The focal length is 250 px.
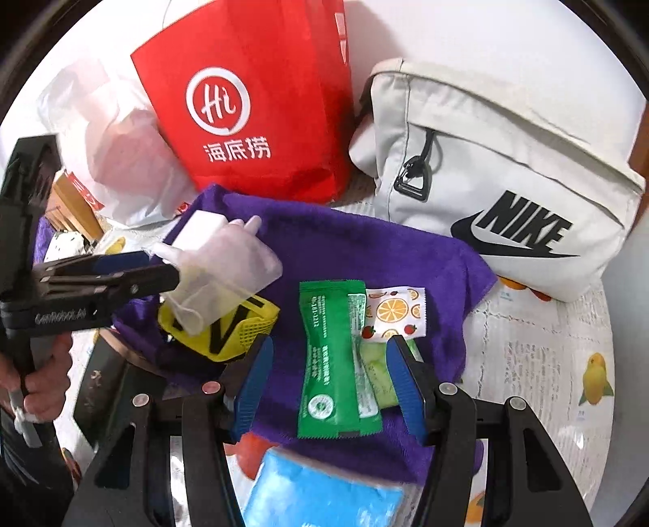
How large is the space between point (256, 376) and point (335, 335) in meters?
0.09

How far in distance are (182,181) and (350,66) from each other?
0.971ft

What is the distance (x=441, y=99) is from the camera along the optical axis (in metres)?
0.15

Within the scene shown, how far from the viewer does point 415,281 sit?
22.3 cm

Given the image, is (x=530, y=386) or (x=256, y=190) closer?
(x=530, y=386)

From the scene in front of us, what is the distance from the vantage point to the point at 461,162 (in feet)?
0.55

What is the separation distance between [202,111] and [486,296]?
361mm

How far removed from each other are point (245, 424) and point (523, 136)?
0.26 m

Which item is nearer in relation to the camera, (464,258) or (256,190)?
(464,258)

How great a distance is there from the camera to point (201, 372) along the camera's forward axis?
0.18 meters

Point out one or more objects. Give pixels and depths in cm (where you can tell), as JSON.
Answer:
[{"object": "printed tabletop", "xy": [539, 357]}, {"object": "fruit-print sachet", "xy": [395, 310], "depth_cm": 19.5}, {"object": "pale green packet", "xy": [379, 377], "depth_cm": 15.9}, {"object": "red paper bag", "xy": [252, 106], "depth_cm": 19.6}, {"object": "grey Nike bag", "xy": [506, 178], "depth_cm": 15.3}, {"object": "blue pack", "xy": [321, 491]}]

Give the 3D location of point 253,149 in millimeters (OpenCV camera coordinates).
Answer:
(-85, -140, 244)

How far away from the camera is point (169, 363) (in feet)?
0.58

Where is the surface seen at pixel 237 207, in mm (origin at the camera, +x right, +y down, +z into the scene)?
(-112, -83, 283)

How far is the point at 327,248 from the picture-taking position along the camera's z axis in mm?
262

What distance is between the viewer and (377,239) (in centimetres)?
24.0

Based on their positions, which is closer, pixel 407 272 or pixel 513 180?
pixel 513 180

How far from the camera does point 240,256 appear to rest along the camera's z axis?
222 millimetres
